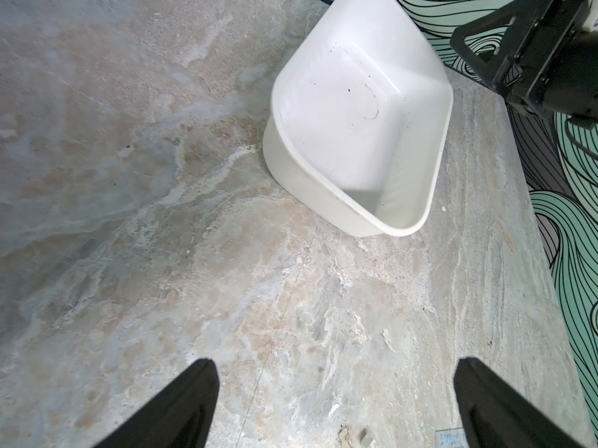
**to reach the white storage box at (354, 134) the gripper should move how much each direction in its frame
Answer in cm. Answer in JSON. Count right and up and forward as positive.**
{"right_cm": 2.2, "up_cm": 4.7, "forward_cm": 24.9}

